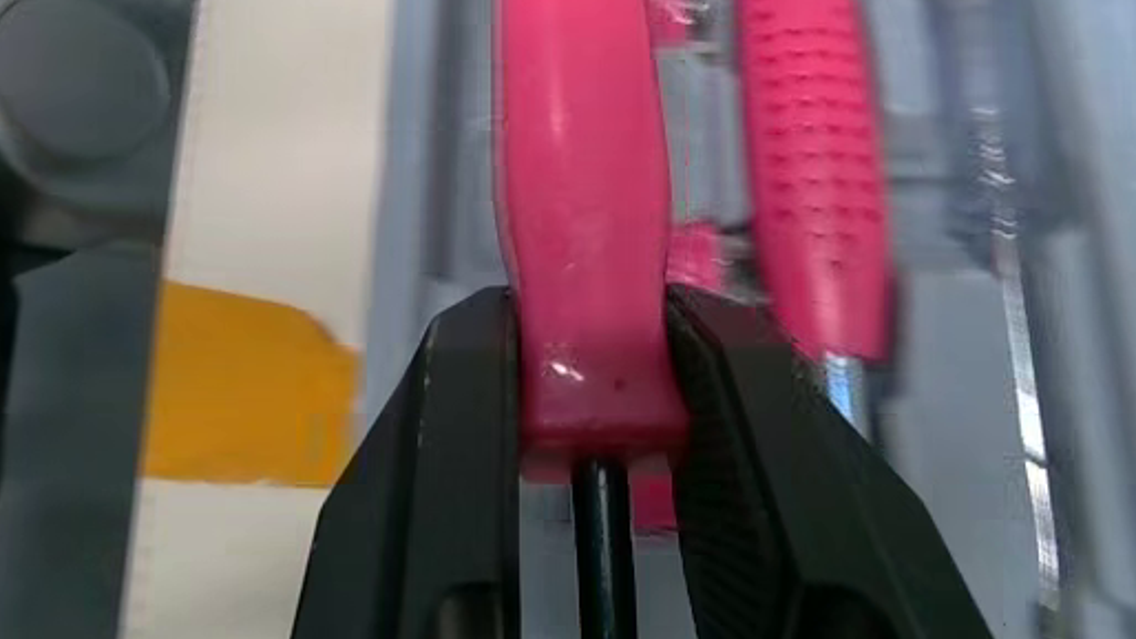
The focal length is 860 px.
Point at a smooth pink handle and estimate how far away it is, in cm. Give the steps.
Pixel: (810, 113)
Endpoints: (746, 96), (869, 83)
Span in the image = sqrt((869 - 746)^2 + (96 - 83)^2) = 124 px
True span ≈ 1.9 cm
Depth = focal length * true span / span in the image = 860 * 1.9 / 124 = 13.2 cm
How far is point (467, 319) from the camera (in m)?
0.088
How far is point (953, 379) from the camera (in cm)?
12.7
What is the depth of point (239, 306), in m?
0.152
